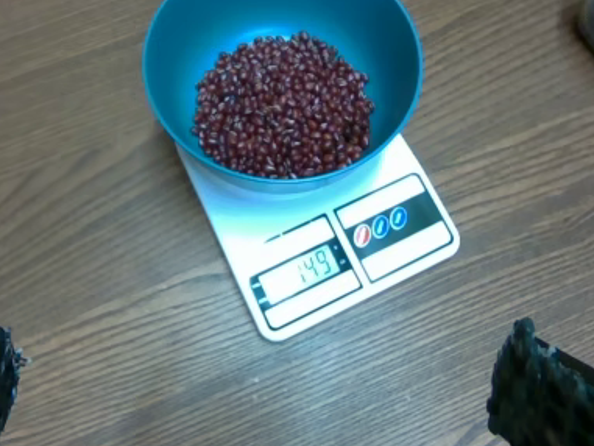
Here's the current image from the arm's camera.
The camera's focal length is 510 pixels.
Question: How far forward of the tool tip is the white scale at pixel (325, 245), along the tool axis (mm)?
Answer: 218 millimeters

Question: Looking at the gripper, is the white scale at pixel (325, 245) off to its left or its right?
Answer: Right

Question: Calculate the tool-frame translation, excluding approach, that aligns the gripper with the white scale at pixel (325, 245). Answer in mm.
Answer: Right: 42 millimeters, then down: 120 millimeters

